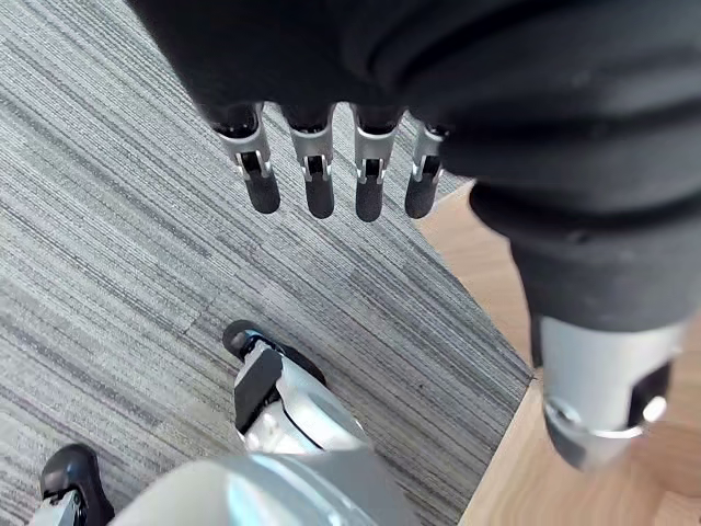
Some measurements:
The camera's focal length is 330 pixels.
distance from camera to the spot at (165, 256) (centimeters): 51.5
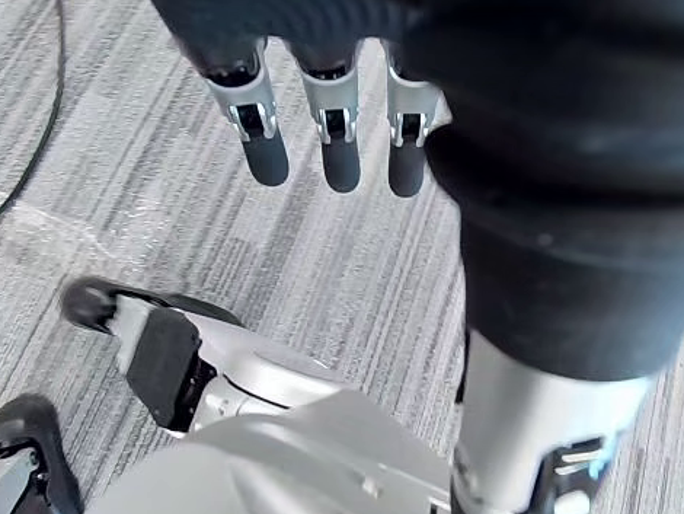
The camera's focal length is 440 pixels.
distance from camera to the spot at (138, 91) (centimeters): 59.8
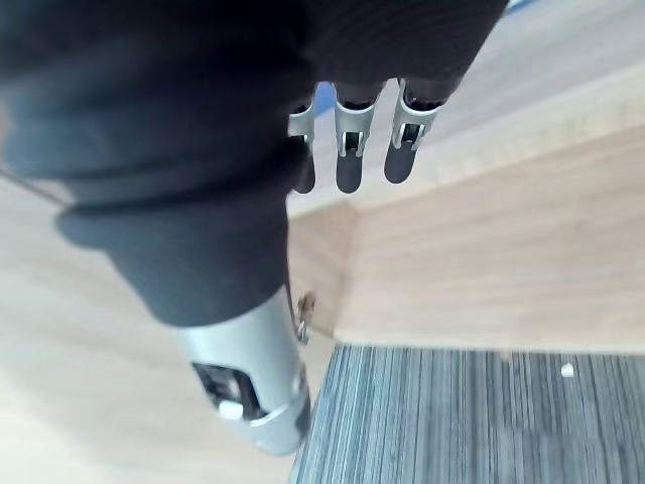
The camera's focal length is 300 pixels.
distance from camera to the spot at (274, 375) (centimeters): 7.0
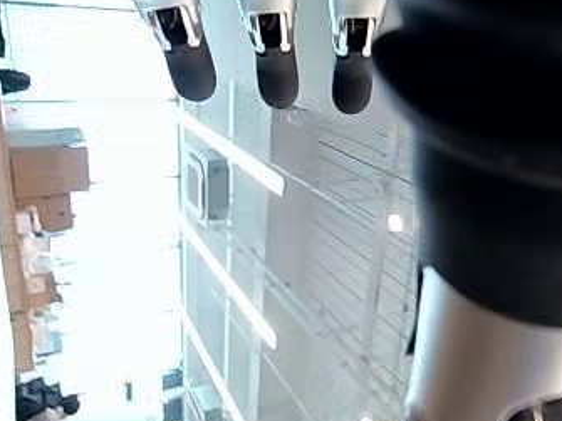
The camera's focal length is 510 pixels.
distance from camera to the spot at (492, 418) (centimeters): 6.5
